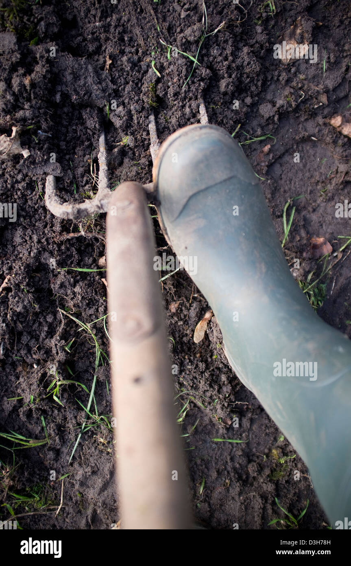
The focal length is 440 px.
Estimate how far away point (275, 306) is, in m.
0.37
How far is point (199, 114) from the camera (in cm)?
42.8
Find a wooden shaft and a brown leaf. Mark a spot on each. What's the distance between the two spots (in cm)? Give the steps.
Wooden shaft: at (143, 374), depth ≈ 28.3 cm
Brown leaf: at (202, 327), depth ≈ 45.3 cm
Gap in the image plane ≈ 5.1 cm
Depth gap = 45.3 - 28.3 = 17.0 cm
Total distance = √(gap in the image plane² + depth gap²) = √(5.1² + 17.0²) = 17.7 cm
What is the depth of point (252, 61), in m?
0.43
